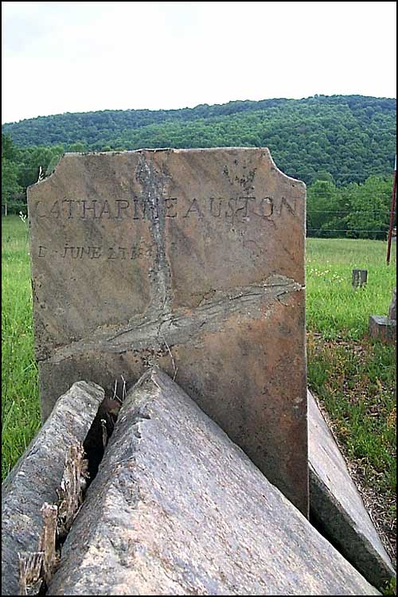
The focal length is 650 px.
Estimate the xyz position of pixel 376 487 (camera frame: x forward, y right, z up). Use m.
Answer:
(3.62, 0.99, -1.06)

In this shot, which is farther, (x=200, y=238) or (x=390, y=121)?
(x=390, y=121)

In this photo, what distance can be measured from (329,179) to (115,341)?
397 inches

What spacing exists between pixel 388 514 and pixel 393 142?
8.44m

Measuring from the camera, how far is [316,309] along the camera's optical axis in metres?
6.79

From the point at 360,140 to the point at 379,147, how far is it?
0.50 meters

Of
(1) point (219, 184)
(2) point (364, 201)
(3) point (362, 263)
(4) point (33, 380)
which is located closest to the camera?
(1) point (219, 184)

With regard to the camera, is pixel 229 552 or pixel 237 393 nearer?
pixel 229 552

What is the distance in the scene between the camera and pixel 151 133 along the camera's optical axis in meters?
9.20

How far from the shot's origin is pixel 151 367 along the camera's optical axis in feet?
8.29

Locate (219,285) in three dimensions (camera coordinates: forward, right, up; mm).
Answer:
(2484, 78, 50)

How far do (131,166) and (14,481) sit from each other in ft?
4.02

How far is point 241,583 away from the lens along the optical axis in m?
1.36

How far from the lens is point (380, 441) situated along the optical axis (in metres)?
4.04

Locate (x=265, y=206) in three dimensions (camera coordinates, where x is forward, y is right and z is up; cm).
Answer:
(242, 25, 34)

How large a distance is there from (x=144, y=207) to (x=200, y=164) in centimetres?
26

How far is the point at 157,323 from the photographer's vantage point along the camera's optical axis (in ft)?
8.23

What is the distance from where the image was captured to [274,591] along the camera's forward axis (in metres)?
1.40

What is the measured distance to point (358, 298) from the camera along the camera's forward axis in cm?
728

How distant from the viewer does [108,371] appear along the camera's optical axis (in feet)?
8.40

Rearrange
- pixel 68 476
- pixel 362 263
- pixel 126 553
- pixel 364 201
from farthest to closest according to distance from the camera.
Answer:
pixel 364 201 > pixel 362 263 > pixel 68 476 > pixel 126 553

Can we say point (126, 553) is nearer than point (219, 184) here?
Yes

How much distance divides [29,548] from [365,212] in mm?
14441
